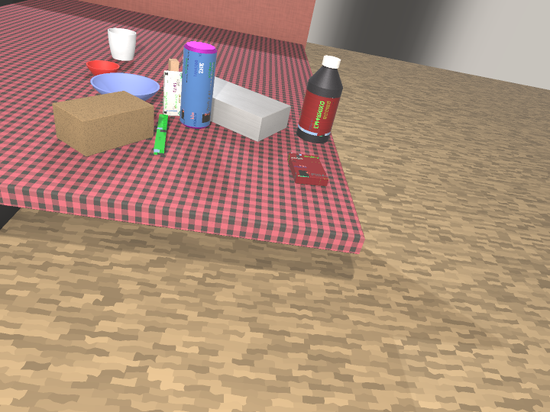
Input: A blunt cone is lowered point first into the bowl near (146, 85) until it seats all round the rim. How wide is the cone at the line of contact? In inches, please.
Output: 4.4
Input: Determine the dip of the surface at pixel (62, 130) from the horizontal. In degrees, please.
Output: 90
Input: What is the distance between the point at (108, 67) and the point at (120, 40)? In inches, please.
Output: 3.7
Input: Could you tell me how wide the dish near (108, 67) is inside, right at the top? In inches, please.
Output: 2.3
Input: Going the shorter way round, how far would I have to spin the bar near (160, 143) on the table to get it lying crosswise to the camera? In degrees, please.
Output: 80
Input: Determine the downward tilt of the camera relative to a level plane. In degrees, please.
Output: 33
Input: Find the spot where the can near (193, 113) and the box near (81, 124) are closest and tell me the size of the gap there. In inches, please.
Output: 2.7
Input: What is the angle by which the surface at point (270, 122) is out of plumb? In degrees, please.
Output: 0
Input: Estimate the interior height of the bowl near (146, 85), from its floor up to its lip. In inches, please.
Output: 1.2
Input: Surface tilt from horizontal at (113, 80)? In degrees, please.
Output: 47
